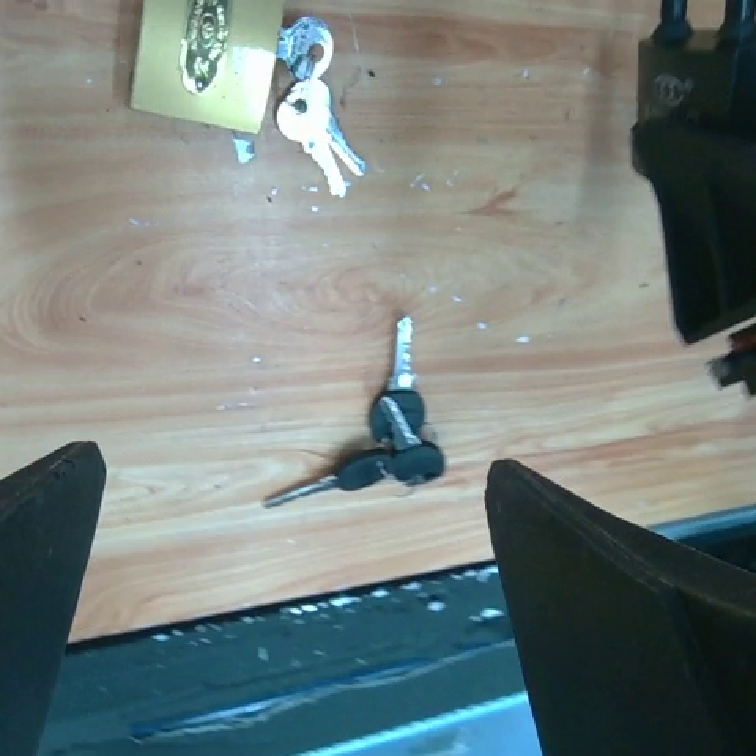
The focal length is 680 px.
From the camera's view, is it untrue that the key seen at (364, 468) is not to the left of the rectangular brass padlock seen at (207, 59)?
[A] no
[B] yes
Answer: A
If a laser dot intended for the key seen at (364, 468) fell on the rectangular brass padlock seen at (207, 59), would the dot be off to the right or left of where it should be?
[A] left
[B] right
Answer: A
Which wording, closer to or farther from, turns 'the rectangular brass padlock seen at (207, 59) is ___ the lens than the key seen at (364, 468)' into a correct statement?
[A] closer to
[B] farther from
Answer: A
